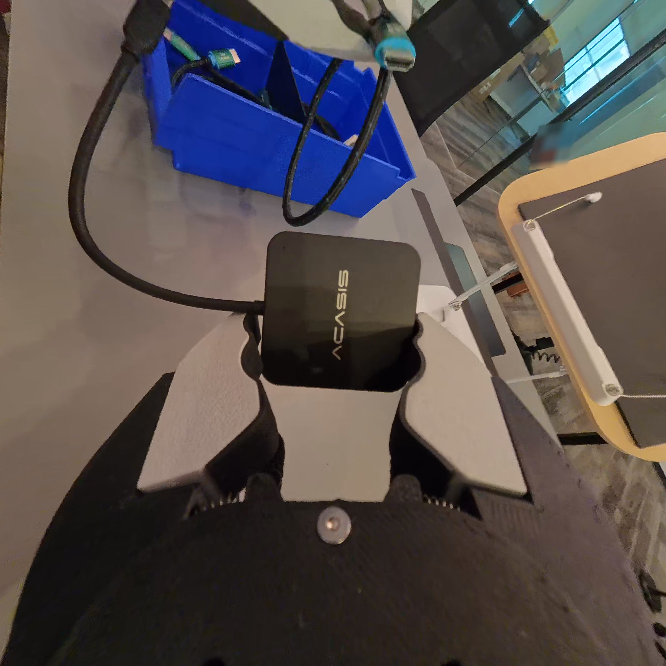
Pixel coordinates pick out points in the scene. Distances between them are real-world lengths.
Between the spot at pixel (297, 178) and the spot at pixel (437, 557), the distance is 36.9 cm.
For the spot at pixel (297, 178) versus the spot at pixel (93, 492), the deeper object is the spot at pixel (297, 178).
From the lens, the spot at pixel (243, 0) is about 12.7 cm away.
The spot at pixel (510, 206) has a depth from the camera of 34.7 cm.
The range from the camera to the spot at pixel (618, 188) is 32.6 cm.
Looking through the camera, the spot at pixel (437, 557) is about 4.6 cm away.
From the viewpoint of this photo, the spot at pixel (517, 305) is 263.1 cm away.
